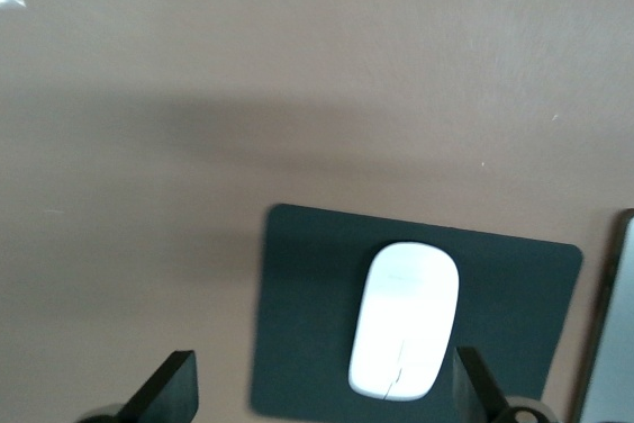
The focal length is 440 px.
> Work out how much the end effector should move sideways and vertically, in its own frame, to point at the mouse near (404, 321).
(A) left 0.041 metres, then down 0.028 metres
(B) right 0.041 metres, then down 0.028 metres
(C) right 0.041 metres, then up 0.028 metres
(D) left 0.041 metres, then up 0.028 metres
(B) right 0.041 metres, then down 0.028 metres
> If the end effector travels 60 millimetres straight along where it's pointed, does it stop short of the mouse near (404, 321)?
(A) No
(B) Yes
(B) Yes
